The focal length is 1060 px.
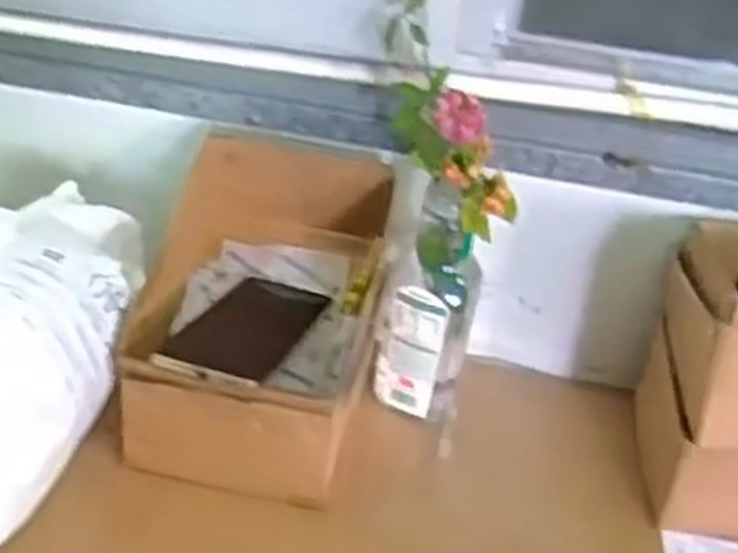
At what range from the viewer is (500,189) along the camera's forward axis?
2.338ft

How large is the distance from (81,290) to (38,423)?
3.75 inches

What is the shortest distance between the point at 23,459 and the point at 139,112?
396mm

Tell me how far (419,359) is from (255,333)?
0.127 meters

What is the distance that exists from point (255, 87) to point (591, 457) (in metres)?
0.395

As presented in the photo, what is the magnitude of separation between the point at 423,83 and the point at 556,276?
0.683 ft

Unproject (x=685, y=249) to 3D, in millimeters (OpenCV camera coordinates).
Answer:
(233, -20, 776)

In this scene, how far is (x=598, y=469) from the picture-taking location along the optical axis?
84.6 centimetres

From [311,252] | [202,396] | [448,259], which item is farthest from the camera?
[311,252]

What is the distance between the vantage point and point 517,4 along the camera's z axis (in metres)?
0.747

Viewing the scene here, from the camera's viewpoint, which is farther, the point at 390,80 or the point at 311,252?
the point at 311,252

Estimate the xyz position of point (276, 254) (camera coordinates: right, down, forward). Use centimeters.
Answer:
(-7.3, -1.8, 84.2)

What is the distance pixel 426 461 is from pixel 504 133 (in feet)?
0.865

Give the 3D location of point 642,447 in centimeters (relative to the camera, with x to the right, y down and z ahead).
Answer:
(20.8, 13.0, 80.6)

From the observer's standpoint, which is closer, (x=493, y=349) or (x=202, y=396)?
(x=202, y=396)

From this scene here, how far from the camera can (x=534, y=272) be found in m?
0.838

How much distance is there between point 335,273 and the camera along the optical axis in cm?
82.9

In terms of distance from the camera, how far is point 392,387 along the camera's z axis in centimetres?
81.5

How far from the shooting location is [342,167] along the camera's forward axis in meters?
0.795

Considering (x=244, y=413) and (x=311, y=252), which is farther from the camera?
(x=311, y=252)

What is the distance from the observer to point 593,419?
86.2 centimetres

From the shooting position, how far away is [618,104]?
0.743 metres

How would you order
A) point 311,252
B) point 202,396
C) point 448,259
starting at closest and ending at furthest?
point 202,396 → point 448,259 → point 311,252
